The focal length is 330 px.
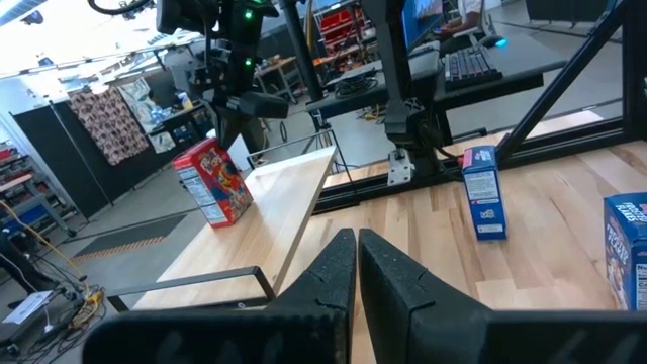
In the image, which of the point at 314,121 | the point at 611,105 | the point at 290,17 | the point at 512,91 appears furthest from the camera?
the point at 611,105

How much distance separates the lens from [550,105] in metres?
0.56

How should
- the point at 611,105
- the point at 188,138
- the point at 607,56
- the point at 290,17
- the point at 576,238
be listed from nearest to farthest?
the point at 576,238 → the point at 290,17 → the point at 611,105 → the point at 607,56 → the point at 188,138

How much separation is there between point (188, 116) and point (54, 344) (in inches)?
103.98

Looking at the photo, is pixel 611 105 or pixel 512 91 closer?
pixel 512 91

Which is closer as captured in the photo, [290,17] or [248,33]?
[248,33]

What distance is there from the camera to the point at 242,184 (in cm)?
54.0

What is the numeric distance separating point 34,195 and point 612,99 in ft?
20.56

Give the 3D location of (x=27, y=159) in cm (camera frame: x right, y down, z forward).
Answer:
(-395.5, -34.2, 428.8)

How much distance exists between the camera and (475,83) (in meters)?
0.95

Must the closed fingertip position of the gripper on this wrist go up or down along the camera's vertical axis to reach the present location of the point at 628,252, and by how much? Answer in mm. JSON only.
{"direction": "down", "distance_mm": 37}

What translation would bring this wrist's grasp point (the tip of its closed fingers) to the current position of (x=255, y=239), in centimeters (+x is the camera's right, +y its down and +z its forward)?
(-10.5, 5.3, 32.6)

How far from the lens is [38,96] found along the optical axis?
4489 millimetres

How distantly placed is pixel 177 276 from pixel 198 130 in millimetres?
3855

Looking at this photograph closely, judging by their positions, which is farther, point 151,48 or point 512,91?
point 151,48

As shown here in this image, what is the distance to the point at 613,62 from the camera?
3070mm

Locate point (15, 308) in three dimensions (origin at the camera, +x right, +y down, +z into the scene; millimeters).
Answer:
(-2531, 1009, 2645)

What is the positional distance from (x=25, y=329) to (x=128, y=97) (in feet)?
12.38

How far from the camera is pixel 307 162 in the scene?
24.81 inches

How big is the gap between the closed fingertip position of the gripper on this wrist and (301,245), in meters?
0.56

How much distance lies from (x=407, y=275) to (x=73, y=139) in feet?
19.31

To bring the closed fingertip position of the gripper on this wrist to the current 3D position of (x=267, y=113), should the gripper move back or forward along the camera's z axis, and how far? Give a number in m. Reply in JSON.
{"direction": "forward", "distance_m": 0.319}

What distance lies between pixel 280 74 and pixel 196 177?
4947mm

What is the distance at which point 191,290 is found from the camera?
14.85 inches

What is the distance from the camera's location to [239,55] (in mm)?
434

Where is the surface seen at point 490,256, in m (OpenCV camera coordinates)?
(0.230, 0.100, 0.456)

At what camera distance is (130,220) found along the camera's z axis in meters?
4.11
